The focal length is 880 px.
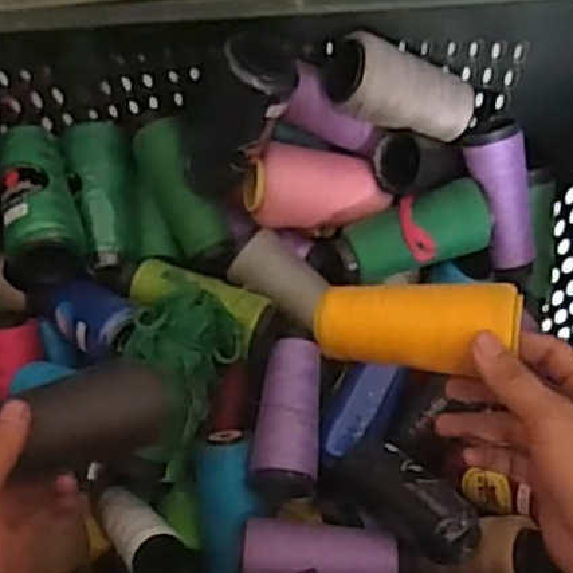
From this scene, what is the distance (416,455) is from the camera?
62.3cm

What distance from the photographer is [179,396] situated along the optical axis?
59.7 cm

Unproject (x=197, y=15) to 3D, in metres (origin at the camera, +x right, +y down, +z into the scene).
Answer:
(-0.057, -0.172, 0.623)

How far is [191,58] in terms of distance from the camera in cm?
65.6

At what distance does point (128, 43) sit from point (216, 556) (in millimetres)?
363

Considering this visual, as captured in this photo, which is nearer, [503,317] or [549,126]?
[503,317]

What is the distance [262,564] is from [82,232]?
10.42 inches

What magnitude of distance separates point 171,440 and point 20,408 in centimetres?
17.1

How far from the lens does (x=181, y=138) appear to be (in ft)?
2.241

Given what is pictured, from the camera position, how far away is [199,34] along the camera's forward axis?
64.4 centimetres

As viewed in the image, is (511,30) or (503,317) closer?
(503,317)

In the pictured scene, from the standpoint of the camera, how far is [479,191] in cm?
66.2

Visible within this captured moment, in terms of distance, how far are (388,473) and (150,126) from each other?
1.042ft

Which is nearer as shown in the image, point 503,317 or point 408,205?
point 503,317

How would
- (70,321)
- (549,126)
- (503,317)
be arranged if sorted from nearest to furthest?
(503,317) < (70,321) < (549,126)

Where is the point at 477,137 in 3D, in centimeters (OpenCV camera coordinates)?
(14.2, -10.7, 68.4)

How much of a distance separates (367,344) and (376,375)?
0.178 metres

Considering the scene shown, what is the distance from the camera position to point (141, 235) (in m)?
0.690

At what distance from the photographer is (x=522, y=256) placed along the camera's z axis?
689mm

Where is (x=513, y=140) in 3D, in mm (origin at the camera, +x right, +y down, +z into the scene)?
(164, -102, 663)

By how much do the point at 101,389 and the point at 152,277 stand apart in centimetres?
16.7

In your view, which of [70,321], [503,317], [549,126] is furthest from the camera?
[549,126]

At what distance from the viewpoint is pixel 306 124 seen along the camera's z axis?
0.664 m
